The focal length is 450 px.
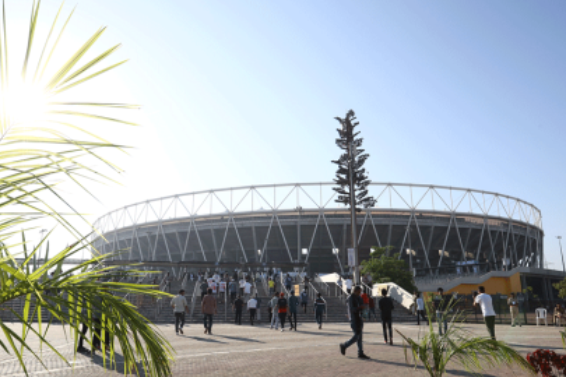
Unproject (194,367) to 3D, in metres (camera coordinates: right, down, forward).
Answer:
(-1.62, 3.32, 8.06)

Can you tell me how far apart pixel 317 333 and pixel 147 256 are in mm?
55944

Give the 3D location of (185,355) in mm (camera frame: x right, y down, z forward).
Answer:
(-2154, 3686, 9637)

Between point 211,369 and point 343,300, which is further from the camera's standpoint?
point 343,300

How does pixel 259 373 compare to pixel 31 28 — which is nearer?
pixel 31 28

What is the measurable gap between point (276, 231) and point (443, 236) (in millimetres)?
22780

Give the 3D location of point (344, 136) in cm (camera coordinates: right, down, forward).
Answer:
(401, -337, 3005)

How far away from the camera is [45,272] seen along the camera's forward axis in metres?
2.28

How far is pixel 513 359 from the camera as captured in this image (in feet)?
12.9

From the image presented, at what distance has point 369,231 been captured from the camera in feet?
194

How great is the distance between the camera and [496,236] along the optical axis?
6309 cm

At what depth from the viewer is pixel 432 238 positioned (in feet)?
200

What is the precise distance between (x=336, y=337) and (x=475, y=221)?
174 ft

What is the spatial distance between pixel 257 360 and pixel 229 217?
5058cm

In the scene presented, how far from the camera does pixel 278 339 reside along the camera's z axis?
43.7ft

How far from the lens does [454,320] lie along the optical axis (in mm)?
4246

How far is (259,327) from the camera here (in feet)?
60.5

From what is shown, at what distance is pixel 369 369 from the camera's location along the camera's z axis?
815cm

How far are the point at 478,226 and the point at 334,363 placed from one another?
57.6 m

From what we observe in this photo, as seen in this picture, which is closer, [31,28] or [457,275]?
[31,28]

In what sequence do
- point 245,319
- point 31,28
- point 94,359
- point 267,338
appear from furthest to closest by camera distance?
1. point 245,319
2. point 267,338
3. point 94,359
4. point 31,28

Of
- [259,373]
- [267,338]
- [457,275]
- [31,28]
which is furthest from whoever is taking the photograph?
[457,275]

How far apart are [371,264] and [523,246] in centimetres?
4729
